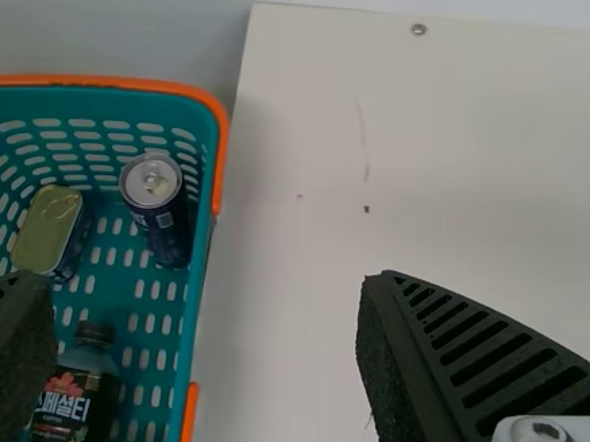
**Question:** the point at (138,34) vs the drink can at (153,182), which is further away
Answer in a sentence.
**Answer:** Of the two, the point at (138,34) and the drink can at (153,182), the farther is the point at (138,34).

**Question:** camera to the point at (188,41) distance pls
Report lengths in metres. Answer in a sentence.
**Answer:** Relative to the camera, the point at (188,41) sits at a depth of 0.601 m.

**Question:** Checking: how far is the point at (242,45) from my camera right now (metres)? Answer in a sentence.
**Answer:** From the look of it, the point at (242,45) is 0.600 m from the camera.

